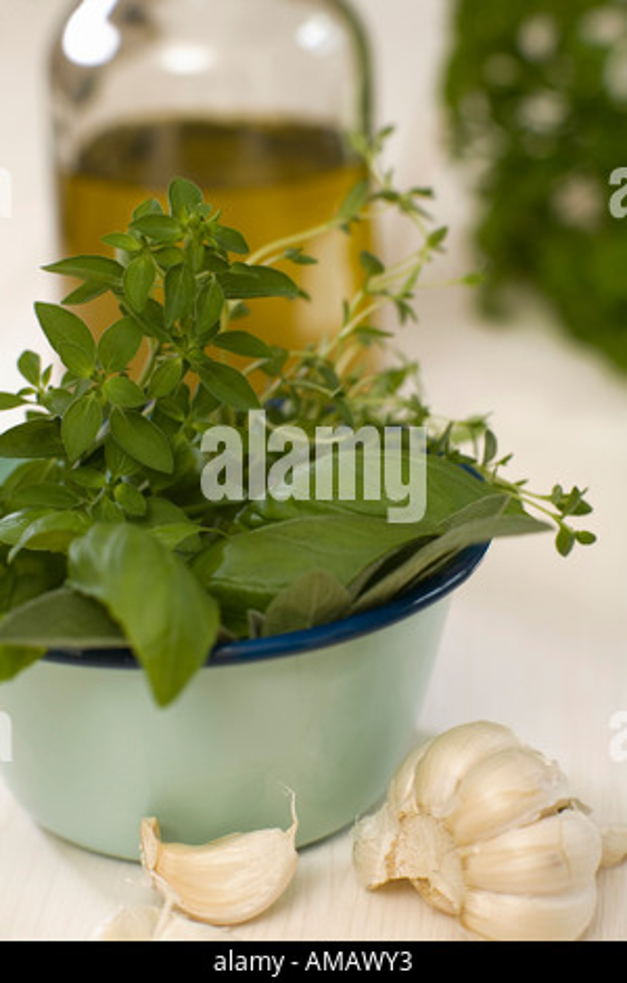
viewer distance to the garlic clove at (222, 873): 373 mm
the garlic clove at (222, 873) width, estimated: 17 mm
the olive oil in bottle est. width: 84 mm
